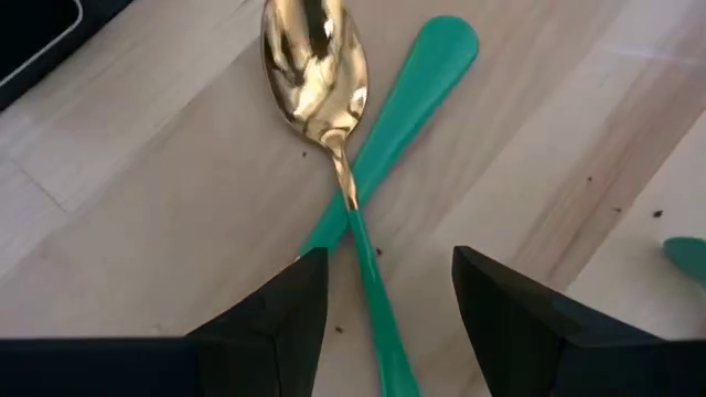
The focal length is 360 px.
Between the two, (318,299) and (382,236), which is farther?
(382,236)

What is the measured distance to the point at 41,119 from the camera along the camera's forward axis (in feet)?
0.380

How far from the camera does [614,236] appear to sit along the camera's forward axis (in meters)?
0.117

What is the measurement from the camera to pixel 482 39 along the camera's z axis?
127 mm

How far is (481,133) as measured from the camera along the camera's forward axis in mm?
121

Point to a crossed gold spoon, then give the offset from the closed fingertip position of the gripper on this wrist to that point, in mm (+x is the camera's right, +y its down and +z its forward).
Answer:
(317,60), offset (-22, -63, 4)

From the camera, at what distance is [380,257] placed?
113 millimetres

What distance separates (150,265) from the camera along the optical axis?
0.361ft

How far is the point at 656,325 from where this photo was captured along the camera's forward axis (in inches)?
4.46

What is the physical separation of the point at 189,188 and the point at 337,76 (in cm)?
5.9

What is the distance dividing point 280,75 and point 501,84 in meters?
0.076

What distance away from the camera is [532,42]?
0.127 metres

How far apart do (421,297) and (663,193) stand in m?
0.091

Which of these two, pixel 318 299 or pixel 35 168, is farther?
pixel 35 168

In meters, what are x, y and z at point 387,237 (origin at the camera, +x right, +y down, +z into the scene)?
(0.011, 0.012, 0.114)

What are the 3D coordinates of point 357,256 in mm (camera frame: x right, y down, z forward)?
(1, 18, 113)
